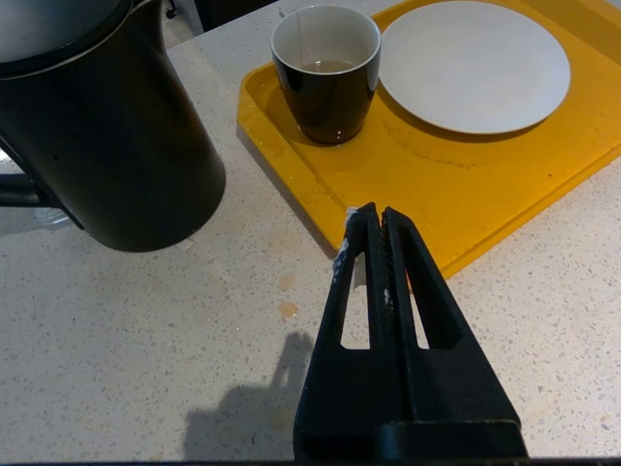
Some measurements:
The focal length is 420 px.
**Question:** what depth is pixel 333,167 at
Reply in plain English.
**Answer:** Roughly 15.1 inches.

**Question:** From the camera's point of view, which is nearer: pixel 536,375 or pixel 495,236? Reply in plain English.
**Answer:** Pixel 536,375 sits closer.

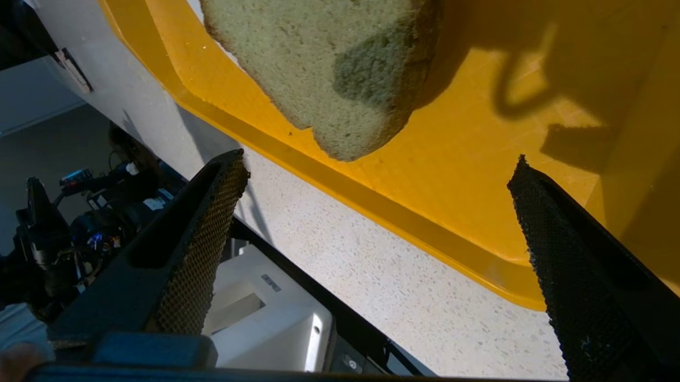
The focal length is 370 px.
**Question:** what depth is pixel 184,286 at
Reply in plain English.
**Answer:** Roughly 3.1 inches.

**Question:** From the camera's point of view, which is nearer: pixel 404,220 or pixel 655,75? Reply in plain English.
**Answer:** Pixel 655,75 sits closer.

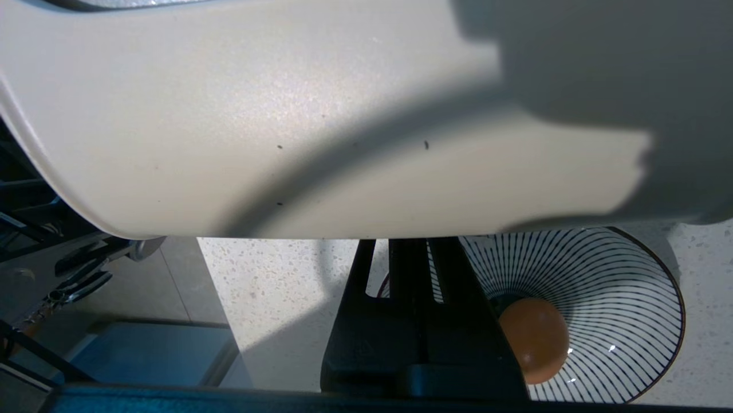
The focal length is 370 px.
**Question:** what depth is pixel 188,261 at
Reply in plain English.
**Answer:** Roughly 60.9 inches.

